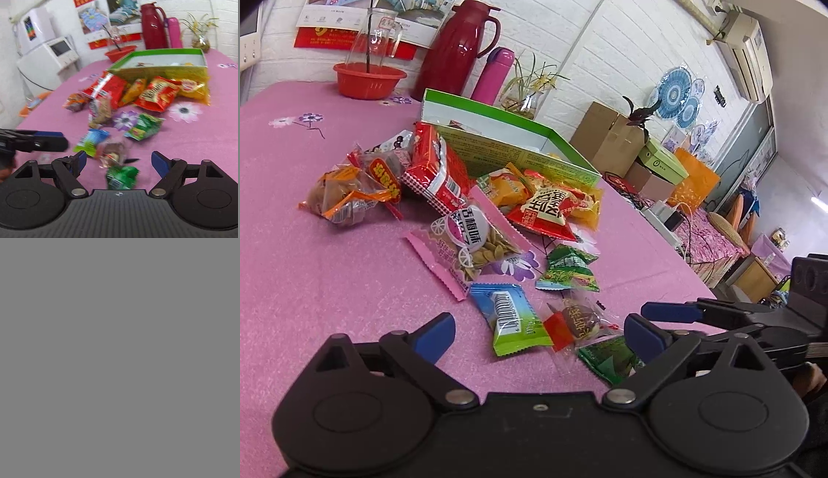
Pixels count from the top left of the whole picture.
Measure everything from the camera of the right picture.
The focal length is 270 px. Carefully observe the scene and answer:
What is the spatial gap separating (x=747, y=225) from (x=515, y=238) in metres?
3.56

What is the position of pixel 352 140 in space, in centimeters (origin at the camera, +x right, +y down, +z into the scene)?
(-26.4, -15.6, 29.4)

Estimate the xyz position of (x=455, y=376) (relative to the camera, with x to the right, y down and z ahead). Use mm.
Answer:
(-54, 79, 155)

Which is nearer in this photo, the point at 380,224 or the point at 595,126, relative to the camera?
the point at 380,224

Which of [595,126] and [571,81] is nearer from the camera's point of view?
[571,81]

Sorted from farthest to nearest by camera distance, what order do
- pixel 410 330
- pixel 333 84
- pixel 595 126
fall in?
pixel 595 126 > pixel 333 84 > pixel 410 330

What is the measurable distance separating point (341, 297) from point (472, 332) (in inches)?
3.89

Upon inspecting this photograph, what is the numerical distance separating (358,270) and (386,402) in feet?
0.53

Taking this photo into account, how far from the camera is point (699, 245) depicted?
1065mm

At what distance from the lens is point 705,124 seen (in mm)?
1432

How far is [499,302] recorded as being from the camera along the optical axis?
192mm

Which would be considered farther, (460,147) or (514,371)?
(460,147)

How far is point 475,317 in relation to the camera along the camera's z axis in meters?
0.20

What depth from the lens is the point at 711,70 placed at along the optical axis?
3.534 feet

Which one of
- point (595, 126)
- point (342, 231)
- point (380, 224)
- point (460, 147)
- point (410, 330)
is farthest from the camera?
point (595, 126)

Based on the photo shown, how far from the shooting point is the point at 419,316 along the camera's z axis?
17.5cm

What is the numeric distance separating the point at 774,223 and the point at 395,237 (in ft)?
13.19

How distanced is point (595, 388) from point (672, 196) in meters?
1.36

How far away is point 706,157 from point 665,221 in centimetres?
132.0

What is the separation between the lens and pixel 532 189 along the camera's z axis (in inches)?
12.24

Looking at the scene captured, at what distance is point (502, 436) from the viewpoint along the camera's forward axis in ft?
0.15

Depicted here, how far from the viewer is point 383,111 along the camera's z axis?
0.42 metres

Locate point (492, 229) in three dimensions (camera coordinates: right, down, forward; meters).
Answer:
(-0.040, -0.019, 0.220)
